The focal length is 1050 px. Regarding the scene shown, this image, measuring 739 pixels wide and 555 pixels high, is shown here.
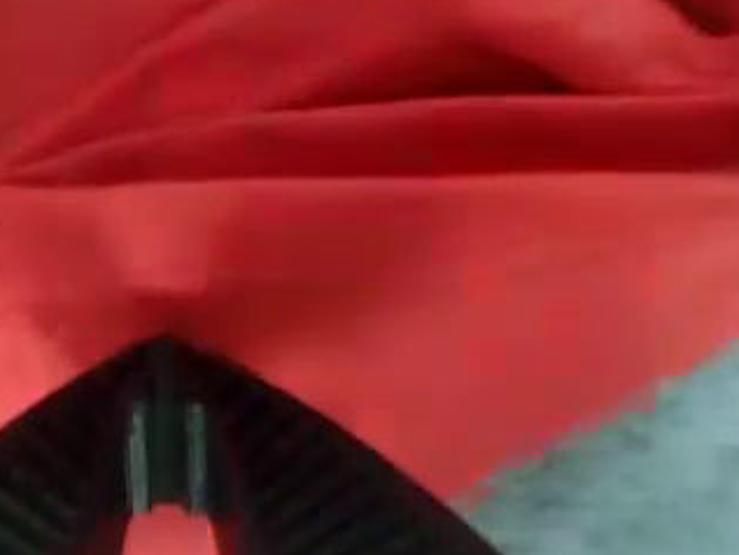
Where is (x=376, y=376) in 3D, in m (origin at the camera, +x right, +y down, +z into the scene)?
(0.001, 0.013, 0.145)

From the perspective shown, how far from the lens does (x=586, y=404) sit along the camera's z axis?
0.153m

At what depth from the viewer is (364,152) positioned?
124 millimetres

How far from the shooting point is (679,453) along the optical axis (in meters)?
0.177

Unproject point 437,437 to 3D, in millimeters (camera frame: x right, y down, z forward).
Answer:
(9, 22, 152)

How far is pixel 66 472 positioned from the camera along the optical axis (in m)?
0.105

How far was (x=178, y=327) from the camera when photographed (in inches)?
5.34

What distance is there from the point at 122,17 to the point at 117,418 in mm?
45

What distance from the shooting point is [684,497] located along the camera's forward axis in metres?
0.185

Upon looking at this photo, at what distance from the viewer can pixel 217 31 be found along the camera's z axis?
11.7 centimetres

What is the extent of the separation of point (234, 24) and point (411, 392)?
2.27 inches

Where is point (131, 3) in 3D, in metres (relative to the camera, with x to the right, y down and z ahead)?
(-0.027, -0.031, 0.116)

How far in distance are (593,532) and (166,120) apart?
0.358 ft

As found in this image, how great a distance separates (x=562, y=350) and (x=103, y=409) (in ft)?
0.209

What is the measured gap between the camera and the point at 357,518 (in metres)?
0.100

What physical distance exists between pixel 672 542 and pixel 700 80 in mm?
95

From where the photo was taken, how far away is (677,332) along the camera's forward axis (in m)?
0.149
